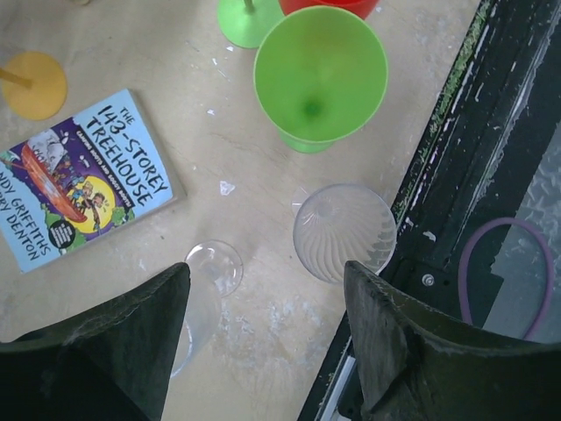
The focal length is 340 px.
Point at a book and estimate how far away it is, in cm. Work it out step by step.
Pixel: (90, 174)
Edge pixels: (49, 129), (103, 235)
Size in the image = √((103 - 49)² + (235 - 129)²) = 119 px
Actual size ≈ 12.9 cm
Distance = focal length × actual size / size in the image = 340 × 12.9 / 119 = 36.9 cm
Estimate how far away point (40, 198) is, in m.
0.370
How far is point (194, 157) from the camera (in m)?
0.383
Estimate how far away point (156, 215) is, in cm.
39.0
